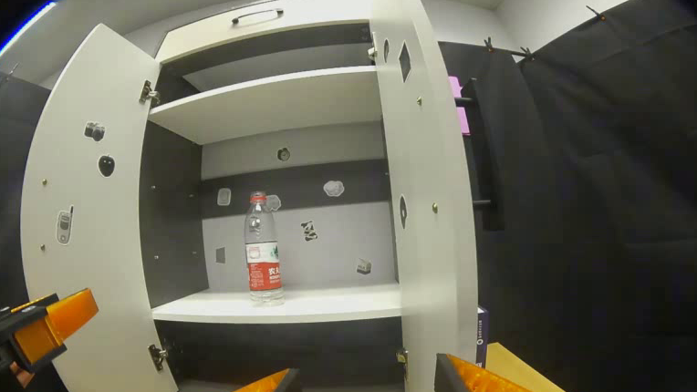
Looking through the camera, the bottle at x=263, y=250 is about 51.7 centimetres away.
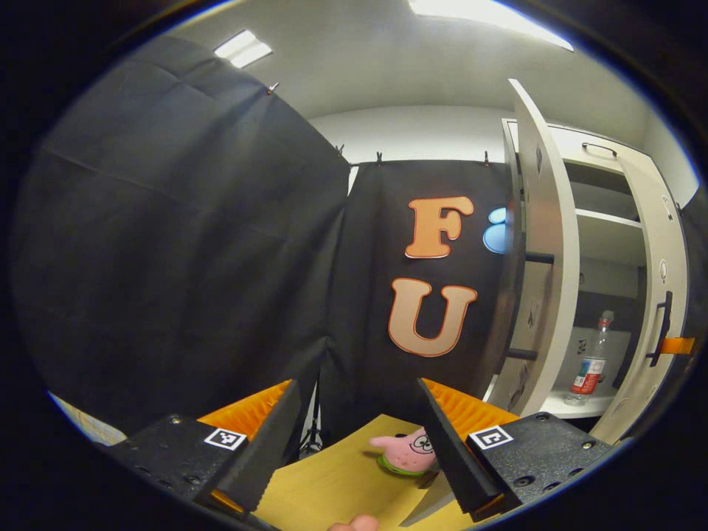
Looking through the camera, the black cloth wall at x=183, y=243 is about 45.8 centimetres away.
